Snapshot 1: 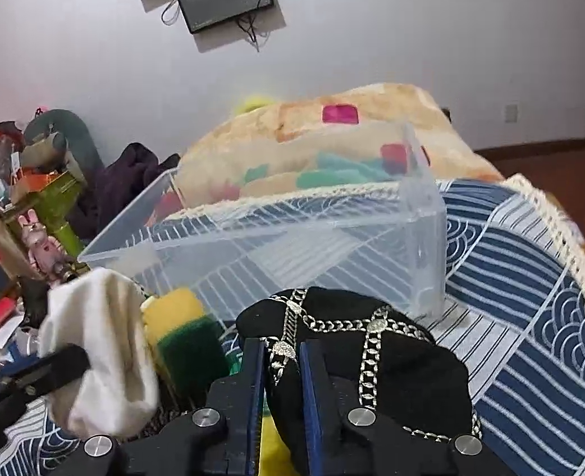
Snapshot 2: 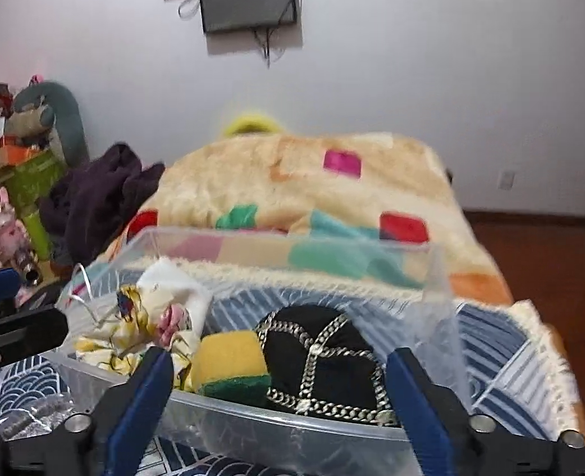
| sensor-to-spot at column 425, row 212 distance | 2.0 feet |
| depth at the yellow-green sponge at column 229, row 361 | 0.5 feet |
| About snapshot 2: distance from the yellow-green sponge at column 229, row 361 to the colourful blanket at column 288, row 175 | 2.0 feet |
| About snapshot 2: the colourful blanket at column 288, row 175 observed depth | 2.4 feet |
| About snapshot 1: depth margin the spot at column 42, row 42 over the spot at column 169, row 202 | 3.1 feet |
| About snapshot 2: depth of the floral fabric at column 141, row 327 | 0.7 feet |
